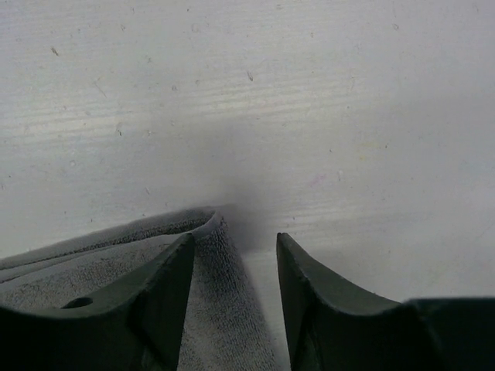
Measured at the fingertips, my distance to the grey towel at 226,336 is 8.5 cm.
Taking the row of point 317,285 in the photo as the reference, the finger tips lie above it.
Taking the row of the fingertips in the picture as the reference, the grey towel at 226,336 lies below it.
